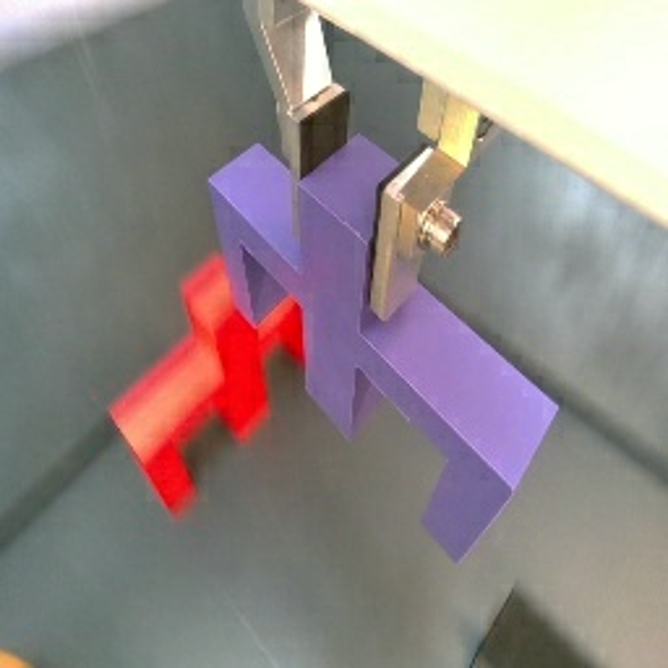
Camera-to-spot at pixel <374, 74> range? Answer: 14.3 in
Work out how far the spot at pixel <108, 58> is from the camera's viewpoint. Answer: 12.3 in
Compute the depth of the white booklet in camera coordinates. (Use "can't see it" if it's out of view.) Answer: can't see it
